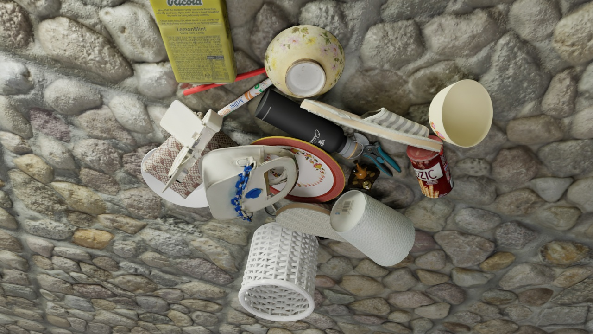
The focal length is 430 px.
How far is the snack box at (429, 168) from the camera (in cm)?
88.0
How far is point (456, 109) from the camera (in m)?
0.740
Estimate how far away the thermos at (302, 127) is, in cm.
85.1
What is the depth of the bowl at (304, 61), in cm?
75.3
